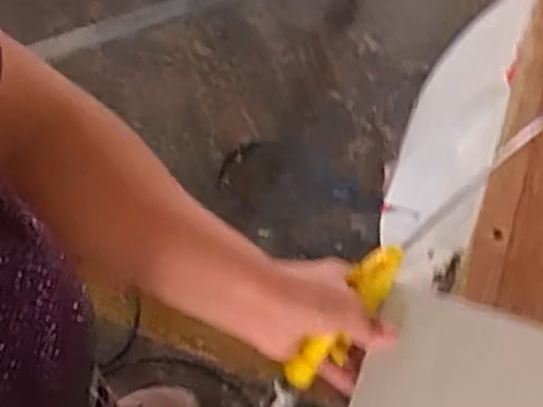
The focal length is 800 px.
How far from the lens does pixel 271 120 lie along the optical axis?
1.610 meters

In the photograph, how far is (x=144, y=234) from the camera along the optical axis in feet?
1.692

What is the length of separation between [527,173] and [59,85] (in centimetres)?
43.4

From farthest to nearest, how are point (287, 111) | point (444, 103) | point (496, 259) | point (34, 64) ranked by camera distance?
point (287, 111) → point (444, 103) → point (496, 259) → point (34, 64)

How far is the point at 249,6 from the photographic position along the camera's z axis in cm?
170.4

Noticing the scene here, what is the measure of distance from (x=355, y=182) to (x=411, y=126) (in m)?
0.497

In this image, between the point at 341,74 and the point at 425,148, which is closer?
the point at 425,148

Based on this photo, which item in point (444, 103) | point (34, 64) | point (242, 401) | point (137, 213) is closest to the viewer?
point (34, 64)

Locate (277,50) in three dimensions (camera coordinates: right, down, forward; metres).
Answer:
(0.013, -0.332, 1.734)

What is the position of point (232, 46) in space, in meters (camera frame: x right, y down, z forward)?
(-0.085, -0.347, 1.766)

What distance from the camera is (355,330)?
1.954 ft

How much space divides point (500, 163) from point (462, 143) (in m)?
0.312

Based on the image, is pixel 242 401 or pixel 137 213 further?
pixel 242 401

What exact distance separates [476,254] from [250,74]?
3.518 ft

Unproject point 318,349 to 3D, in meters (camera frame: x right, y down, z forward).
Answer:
(0.036, 0.110, 0.604)

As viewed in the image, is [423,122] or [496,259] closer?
[496,259]

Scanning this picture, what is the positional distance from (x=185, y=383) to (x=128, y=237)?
0.927 m

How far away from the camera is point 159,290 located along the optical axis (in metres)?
0.546

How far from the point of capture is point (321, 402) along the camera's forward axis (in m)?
1.304

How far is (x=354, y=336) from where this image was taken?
611 mm

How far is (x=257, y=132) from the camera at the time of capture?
1574 mm

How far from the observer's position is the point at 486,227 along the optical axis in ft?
2.345

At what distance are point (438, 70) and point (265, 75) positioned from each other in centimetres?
71.4
